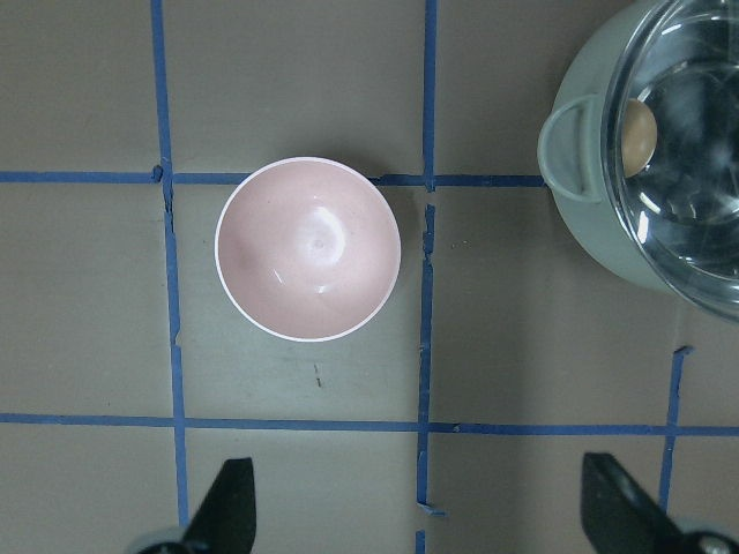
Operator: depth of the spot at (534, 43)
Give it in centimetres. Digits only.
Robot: 46
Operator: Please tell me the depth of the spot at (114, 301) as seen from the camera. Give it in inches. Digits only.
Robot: 20
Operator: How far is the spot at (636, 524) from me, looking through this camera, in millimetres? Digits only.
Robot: 115
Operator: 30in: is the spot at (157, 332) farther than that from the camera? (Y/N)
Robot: N.
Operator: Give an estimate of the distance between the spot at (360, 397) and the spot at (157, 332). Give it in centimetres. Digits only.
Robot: 20
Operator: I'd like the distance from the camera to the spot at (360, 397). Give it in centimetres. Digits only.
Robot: 52
